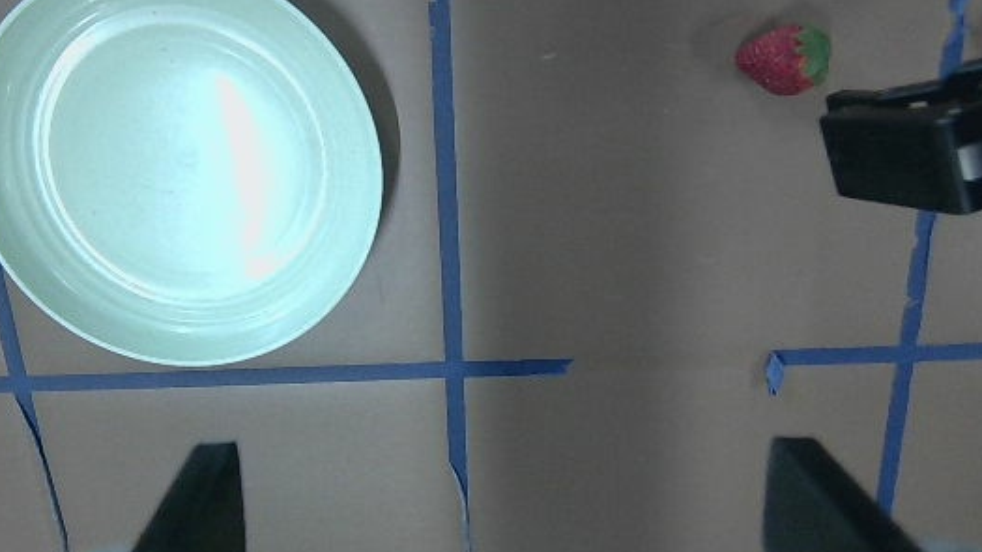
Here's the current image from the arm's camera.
For a straight-on approach to the plate seen at (173, 167), what lateral and vertical repositioning does the gripper need first (inches)? Just the number. Positive means right and down.
Answer:
[-5.9, -0.8]
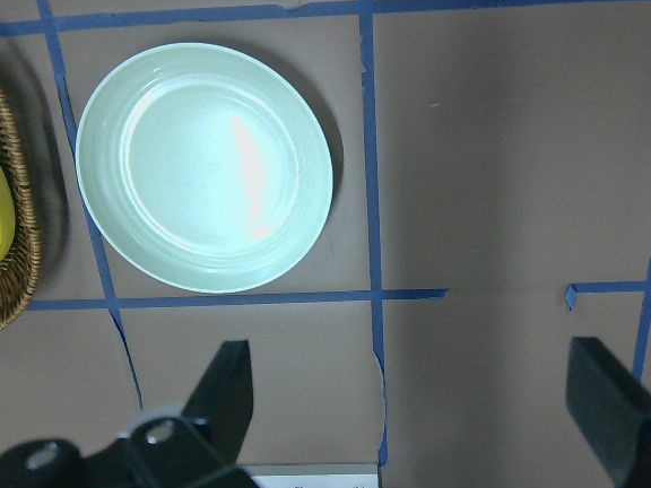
For a straight-on approach to the plate seen at (205, 163), what lateral and vertical repositioning does the gripper need first (inches)? Just the number. Count right and down as positive.
Answer:
[-5.9, -1.2]
